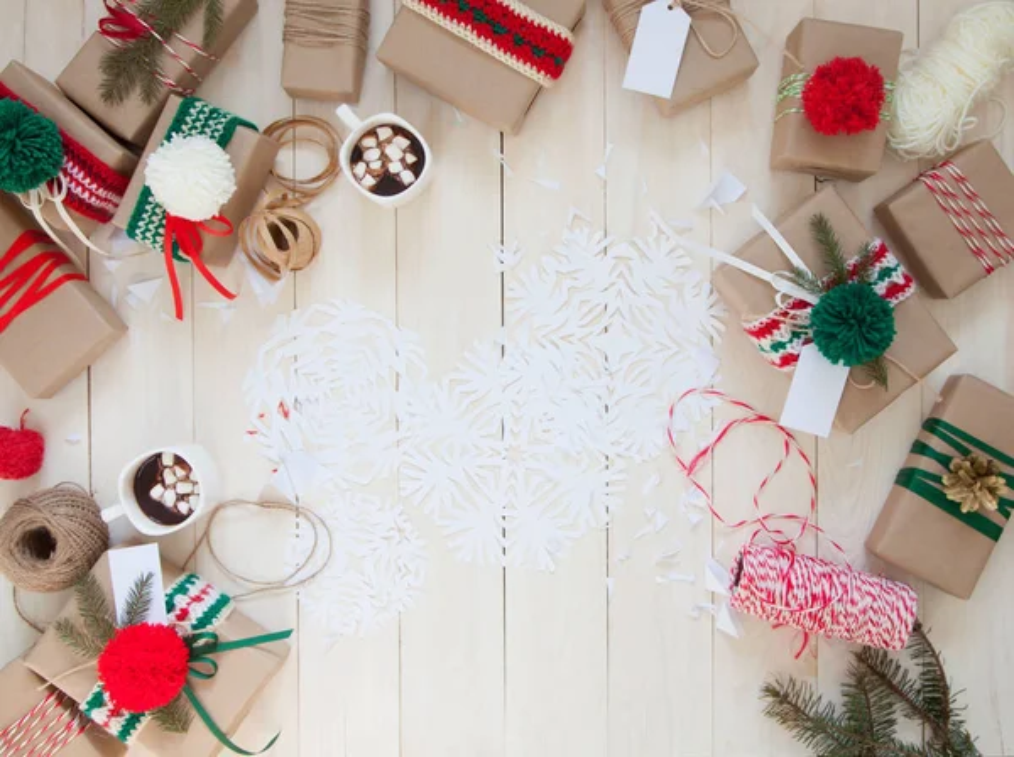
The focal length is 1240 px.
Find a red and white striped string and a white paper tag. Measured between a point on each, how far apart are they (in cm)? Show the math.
Red and white striped string: at (793, 571), depth ≈ 113.0 cm
White paper tag: at (815, 394), depth ≈ 112.8 cm
Offset in the image plane ≈ 16.3 cm
Depth offset = 113.0 - 112.8 = 0.2 cm
Total distance = sqrt(offset in the image plane^2 + depth offset^2) = sqrt(16.3^2 + 0.2^2) = 16.3 cm
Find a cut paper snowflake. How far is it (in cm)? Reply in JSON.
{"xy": [362, 565], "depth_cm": 118.9}
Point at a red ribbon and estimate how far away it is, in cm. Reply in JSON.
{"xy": [193, 252], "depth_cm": 112.9}
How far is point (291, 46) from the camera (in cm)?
114.8
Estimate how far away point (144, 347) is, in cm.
120.3
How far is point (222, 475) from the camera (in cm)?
119.6
